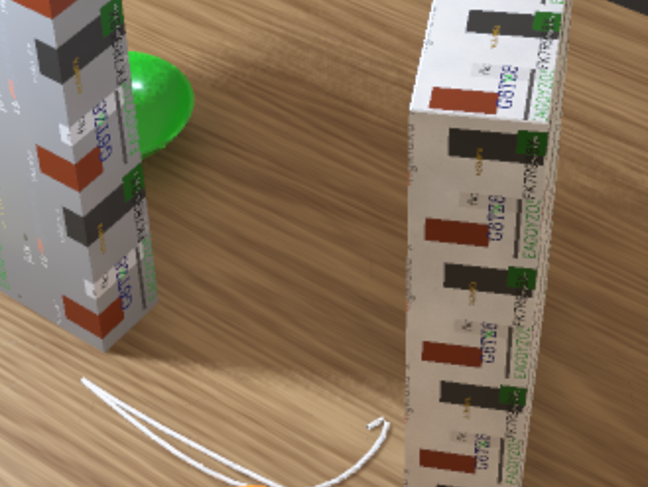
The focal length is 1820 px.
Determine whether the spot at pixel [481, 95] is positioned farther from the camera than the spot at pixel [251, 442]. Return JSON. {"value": false}
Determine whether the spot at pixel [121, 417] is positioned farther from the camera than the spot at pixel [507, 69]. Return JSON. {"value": true}
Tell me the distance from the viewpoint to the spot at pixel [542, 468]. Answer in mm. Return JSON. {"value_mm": 1056}
